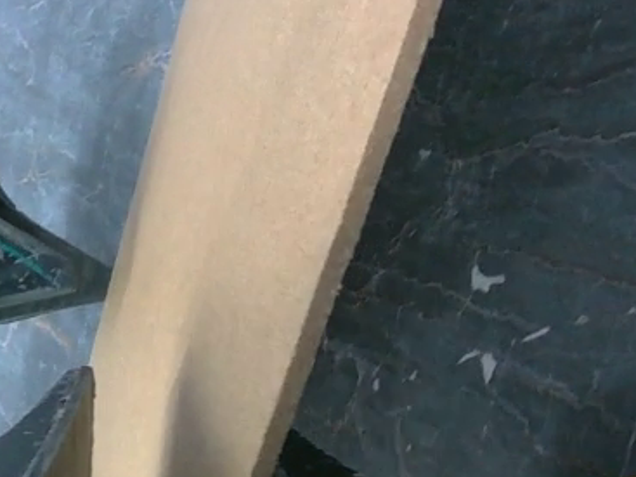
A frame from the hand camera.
what is distance between pixel x=316, y=427 and pixel x=32, y=281
(Unit: inches) A rough figure will do. Just the number.
5

what depth is pixel x=245, y=377 at
(Unit: inches) A rough figure will do. Just the number.
4

Say which is more distant from the camera: pixel x=456, y=6 or pixel x=32, y=281.
pixel x=32, y=281

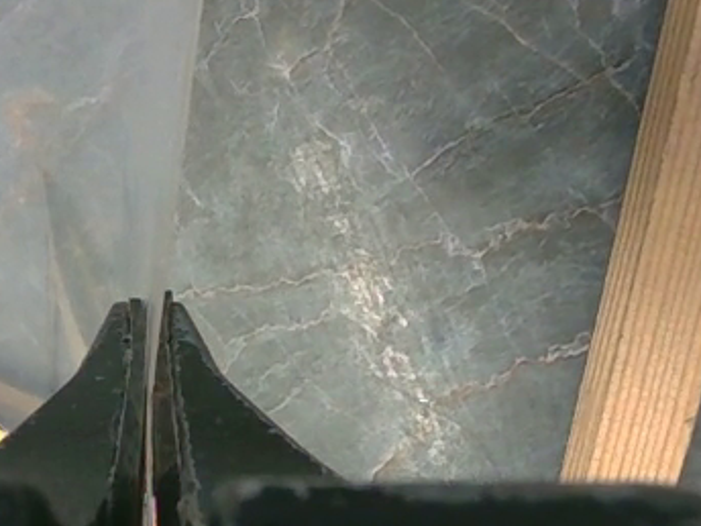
what is distance between pixel x=184, y=113 and pixel x=363, y=109
(Unit: inches) A rough figure will do. Just the number.
2

what depth is pixel x=418, y=170 at
(Unit: inches) A rough figure will do. Just the number.
8

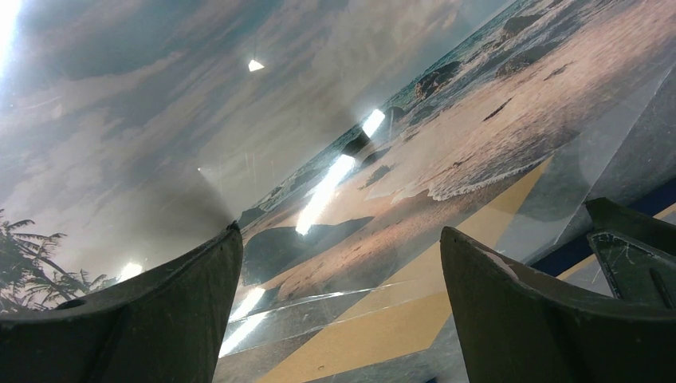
what is distance between pixel x=420, y=219 and pixel x=379, y=53
(Unit: inches) A rough figure will do. Just the number.
4

what depth is pixel x=420, y=219 at
(Unit: inches) A rough figure will do. Just the number.
8

